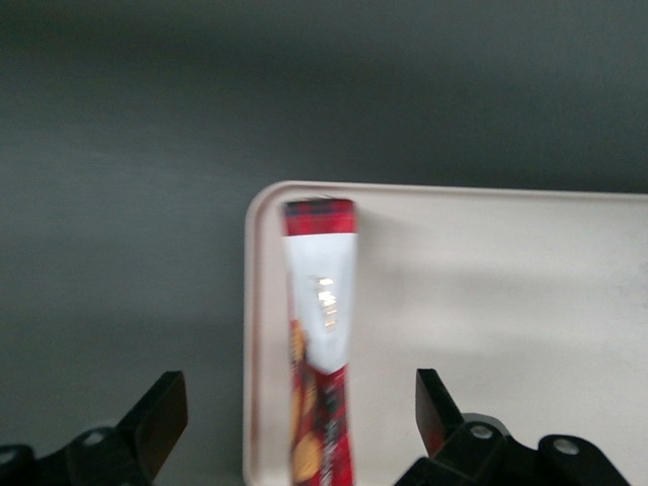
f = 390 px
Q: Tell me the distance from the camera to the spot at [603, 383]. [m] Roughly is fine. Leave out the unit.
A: 0.32
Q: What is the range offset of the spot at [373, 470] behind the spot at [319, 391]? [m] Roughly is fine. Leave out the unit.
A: 0.11
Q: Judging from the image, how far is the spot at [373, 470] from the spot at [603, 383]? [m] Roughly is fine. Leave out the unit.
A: 0.20
